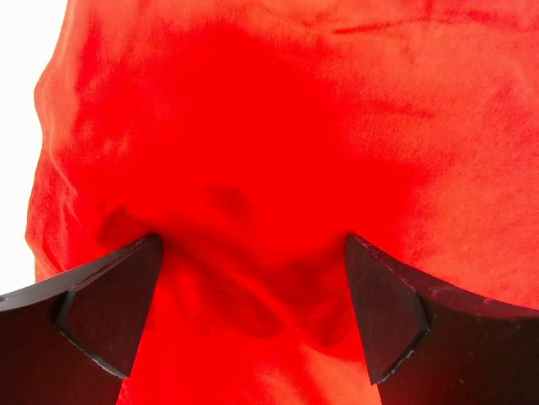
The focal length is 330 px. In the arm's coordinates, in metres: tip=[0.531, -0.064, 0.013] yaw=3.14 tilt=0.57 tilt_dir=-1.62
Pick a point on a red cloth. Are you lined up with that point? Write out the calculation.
Red cloth: pixel (253, 131)
Spot straight below the gripper: (251, 242)
Error right in the image ≈ 0.002 m
Error up in the image ≈ 0.049 m
Image right, in the arm's axes = (cos(yaw), sin(yaw)) = (cos(3.14), sin(3.14)) = (-1.000, 0.002)
Image up, in the arm's axes = (-sin(yaw), cos(yaw)) = (-0.002, -1.000)
Move = error right × image right + error up × image up = 0.002 × (-1.000, 0.002) + 0.049 × (-0.002, -1.000) = (-0.002, -0.049) m
New position = tip + move = (0.531, -0.064) + (-0.002, -0.049) = (0.529, -0.113) m
Length of the move = √((-0.002)² + (-0.049)²) = 0.049 m
Lined up (within 0.02 m)? 0.049 ≥ 0.02, so no
